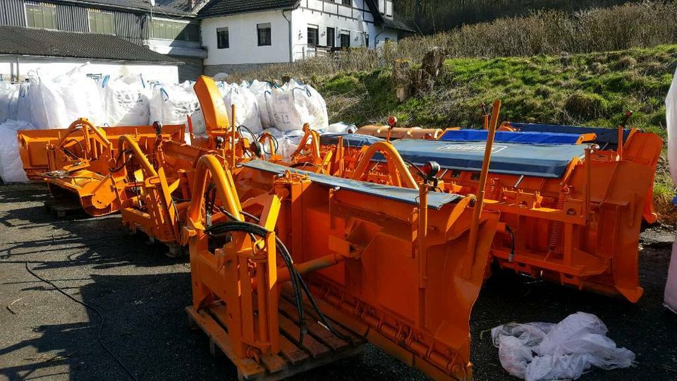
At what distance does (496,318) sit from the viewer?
381 centimetres

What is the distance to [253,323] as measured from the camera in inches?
110

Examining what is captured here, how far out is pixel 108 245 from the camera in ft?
18.9

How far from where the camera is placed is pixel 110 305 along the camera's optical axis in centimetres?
416

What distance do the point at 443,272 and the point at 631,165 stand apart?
205 centimetres

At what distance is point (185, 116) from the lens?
9805 mm

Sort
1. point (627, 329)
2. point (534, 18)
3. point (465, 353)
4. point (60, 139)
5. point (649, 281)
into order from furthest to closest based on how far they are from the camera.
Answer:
point (534, 18) → point (60, 139) → point (649, 281) → point (627, 329) → point (465, 353)

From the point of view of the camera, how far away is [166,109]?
962cm

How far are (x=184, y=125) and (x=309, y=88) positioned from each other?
319 centimetres

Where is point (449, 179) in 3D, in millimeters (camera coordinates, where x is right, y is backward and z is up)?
(1053, -4695, 104)

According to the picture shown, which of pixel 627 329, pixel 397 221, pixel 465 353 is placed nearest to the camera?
pixel 465 353

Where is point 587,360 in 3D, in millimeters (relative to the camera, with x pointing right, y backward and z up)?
(1550, -3080, -1055)

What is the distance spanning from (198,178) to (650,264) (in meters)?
4.28

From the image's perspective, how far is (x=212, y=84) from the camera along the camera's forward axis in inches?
239

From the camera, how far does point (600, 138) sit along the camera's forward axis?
17.5 feet

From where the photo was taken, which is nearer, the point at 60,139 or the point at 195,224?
the point at 195,224

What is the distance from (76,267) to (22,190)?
15.9 ft

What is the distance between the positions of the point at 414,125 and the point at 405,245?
8895 millimetres

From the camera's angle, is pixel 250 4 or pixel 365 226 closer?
pixel 365 226

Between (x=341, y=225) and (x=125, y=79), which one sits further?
(x=125, y=79)

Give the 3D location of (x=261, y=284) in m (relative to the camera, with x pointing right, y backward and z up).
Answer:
(-0.42, -2.71, -0.52)

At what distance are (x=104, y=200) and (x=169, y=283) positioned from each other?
234cm

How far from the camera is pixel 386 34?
105 feet
